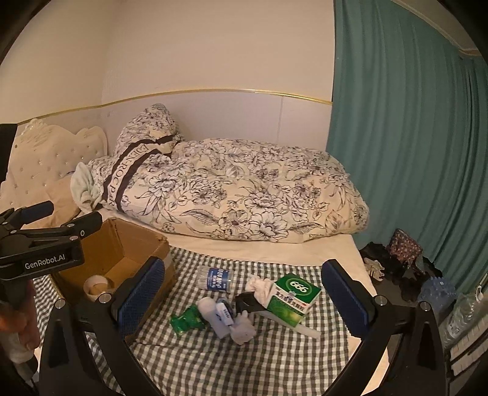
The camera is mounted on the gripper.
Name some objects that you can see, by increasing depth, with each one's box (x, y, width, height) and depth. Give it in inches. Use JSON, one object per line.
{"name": "green medicine box", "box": [267, 273, 54, 54], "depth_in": 13.4}
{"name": "green plastic packaging", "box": [170, 304, 36, 34], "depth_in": 13.5}
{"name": "white plastic bottle", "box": [196, 297, 34, 42], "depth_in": 14.2}
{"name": "tape roll", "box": [83, 275, 27, 27], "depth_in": 14.8}
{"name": "crumpled white tissue", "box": [245, 275, 30, 33], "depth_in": 15.2}
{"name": "black plastic object", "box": [235, 292, 31, 22], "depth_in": 15.4}
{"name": "clear plastic bottle", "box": [197, 266, 38, 27], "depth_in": 17.0}
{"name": "cardboard box", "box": [51, 218, 124, 110], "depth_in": 18.7}
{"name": "floral duvet", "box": [88, 104, 280, 139], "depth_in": 26.6}

